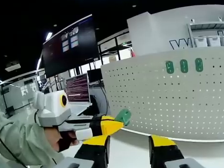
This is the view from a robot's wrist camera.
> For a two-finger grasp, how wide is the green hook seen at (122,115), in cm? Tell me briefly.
About 2.7 cm.
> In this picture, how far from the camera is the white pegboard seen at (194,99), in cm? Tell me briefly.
Close to 30.0 cm.
